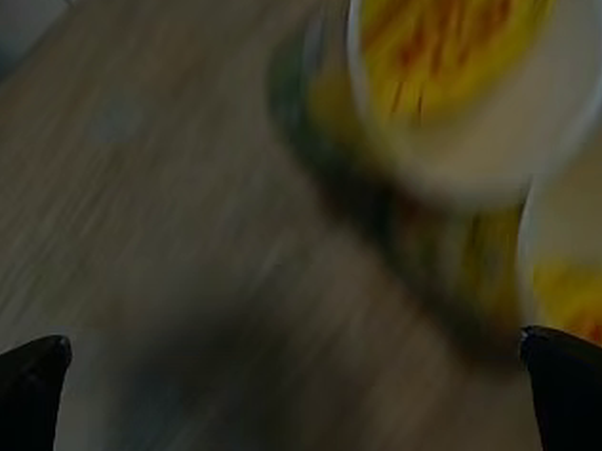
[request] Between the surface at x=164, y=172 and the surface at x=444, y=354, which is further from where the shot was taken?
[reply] The surface at x=444, y=354.
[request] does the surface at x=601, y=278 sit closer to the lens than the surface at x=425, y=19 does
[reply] No.
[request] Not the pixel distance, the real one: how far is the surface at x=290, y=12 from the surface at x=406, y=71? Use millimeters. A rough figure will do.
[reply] Approx. 101 millimetres.
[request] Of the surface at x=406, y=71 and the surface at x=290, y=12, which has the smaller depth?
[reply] The surface at x=406, y=71.
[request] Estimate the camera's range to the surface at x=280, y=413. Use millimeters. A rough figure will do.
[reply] Approx. 300 millimetres.
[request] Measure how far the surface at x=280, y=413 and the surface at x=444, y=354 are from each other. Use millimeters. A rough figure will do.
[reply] Approx. 77 millimetres.
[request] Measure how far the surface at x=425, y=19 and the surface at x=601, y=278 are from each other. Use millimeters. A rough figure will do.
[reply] Approx. 112 millimetres.
